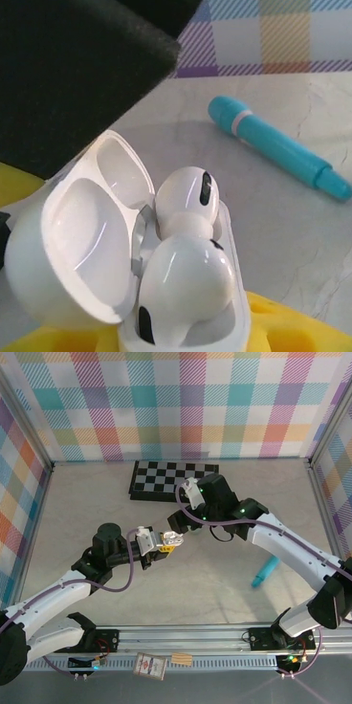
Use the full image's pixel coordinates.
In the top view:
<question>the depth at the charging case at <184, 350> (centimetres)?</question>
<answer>5.2</answer>
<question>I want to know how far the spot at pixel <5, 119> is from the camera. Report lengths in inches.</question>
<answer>2.4</answer>
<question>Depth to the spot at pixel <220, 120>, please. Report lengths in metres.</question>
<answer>0.517</answer>
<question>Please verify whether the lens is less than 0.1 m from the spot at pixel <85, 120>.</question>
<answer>yes</answer>
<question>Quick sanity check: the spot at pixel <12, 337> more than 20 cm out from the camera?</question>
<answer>yes</answer>
